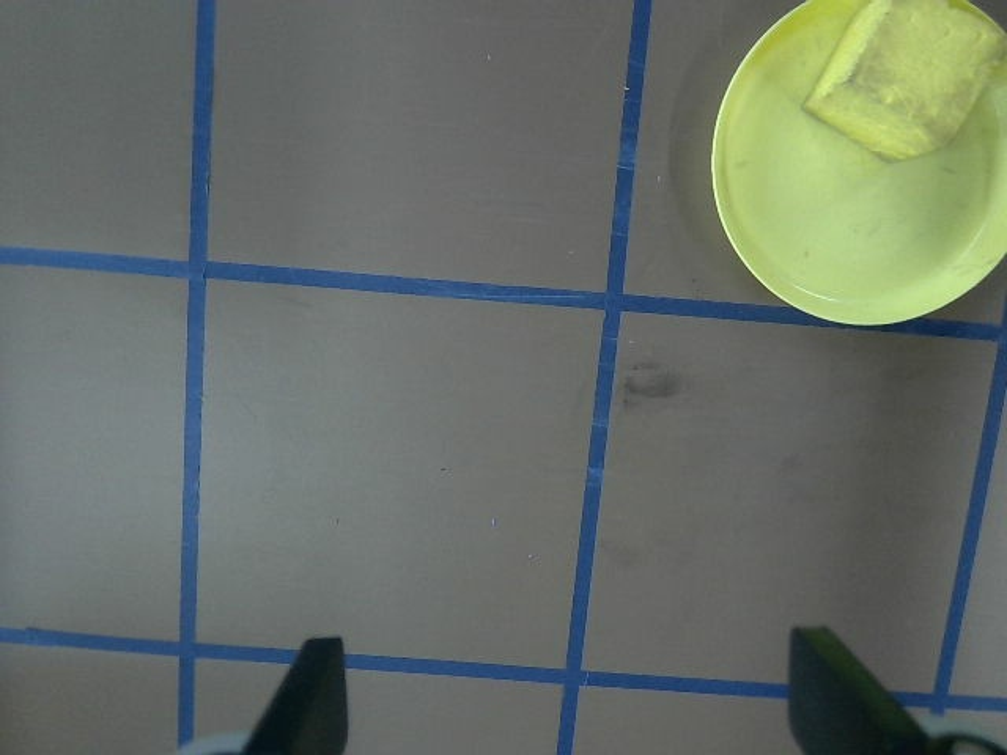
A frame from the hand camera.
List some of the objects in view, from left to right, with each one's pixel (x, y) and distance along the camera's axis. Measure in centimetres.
- yellow plate: [841, 232]; 42.1 cm
- yellow sponge: [903, 77]; 38.9 cm

